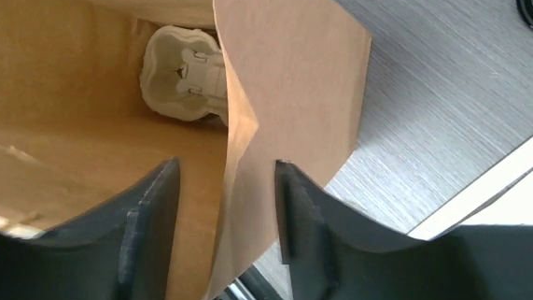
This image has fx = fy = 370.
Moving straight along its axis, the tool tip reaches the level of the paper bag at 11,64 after 15.0 cm.
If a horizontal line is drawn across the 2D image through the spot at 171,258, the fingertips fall above it.
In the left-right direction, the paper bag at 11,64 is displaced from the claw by 18.5 cm to the left.
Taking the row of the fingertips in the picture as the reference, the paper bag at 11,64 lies above it.
